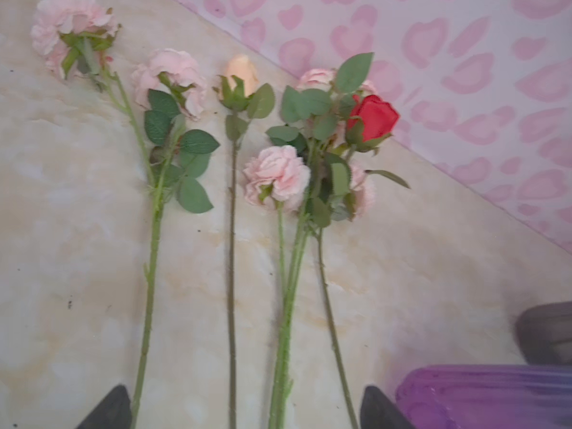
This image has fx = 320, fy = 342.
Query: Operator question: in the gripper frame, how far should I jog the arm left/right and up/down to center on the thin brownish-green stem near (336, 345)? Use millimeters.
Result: 93 millimeters right, 151 millimeters down
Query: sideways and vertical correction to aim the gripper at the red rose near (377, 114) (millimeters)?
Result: 157 millimeters right, 25 millimeters up
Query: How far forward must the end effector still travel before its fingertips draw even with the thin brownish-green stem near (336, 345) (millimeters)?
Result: 163 millimeters
